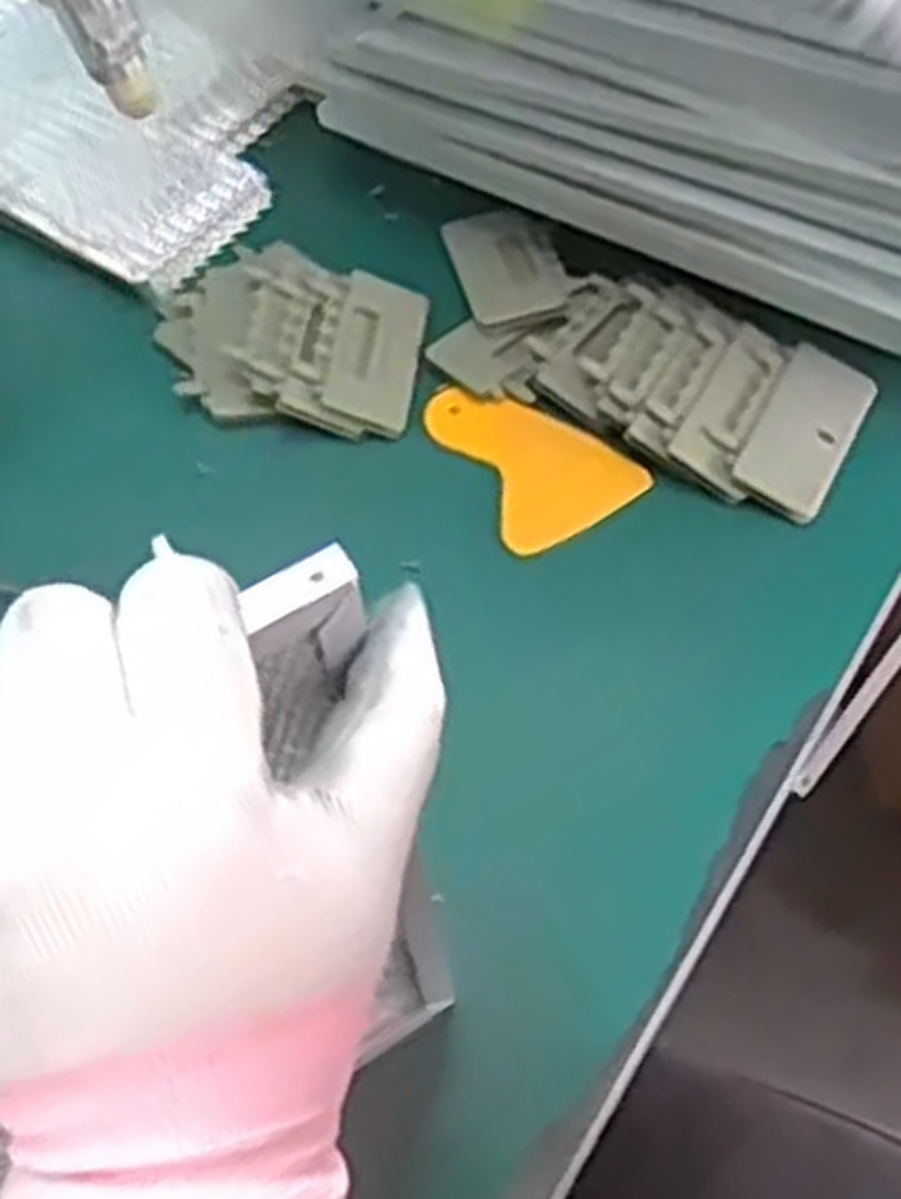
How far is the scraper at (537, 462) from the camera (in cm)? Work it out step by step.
Edge pixels: (447, 385), (559, 545)
Real span: about 8.7 cm
Span in the image = sqrt((559 - 447)^2 + (545 - 385)^2) = 195 px
Focal length: about 1460 px
Distance = focal length * real span / span in the image = 1460 * 8.7 / 195 = 65.1 cm
